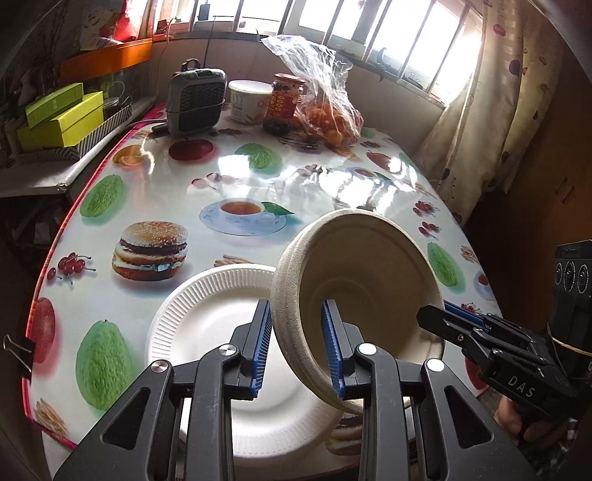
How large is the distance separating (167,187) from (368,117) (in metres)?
0.69

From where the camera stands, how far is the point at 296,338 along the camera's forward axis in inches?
3.70

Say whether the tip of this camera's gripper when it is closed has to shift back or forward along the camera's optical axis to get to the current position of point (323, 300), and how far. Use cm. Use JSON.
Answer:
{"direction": "forward", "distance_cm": 2.9}

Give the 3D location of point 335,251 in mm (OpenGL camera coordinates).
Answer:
(29, -2, -159)

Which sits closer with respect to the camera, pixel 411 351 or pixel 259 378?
pixel 259 378

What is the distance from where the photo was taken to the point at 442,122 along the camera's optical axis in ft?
2.00

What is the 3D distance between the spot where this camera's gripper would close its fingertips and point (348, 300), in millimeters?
58

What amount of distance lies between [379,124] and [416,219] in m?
0.49

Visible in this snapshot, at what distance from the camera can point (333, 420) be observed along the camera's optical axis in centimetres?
13.9

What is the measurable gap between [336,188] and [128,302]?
0.35 meters

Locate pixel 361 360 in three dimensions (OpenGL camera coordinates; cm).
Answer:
(2.5, -4.1, -7.4)

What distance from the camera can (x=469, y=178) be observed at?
52.4 cm

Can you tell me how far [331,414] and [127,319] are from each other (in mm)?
203

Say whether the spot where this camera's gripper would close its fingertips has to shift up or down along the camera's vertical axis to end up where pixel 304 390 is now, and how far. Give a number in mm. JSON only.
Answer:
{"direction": "down", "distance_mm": 85}

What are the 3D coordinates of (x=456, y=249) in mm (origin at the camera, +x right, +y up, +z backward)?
(322, -2, -371)

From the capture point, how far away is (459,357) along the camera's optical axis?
0.23m

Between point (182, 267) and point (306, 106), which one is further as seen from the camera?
point (306, 106)

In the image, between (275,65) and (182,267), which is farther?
(275,65)

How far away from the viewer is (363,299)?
6.88 inches

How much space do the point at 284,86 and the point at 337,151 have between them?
0.19 m

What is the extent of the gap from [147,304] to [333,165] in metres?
0.40

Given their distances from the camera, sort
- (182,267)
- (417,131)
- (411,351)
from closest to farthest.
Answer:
1. (411,351)
2. (182,267)
3. (417,131)

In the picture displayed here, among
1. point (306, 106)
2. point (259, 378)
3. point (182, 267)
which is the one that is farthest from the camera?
point (306, 106)

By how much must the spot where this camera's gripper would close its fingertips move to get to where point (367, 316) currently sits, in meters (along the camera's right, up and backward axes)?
(0.059, -0.020, -0.040)

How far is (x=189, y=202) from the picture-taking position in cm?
27.7

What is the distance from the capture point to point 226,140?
393 millimetres

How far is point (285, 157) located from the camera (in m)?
0.40
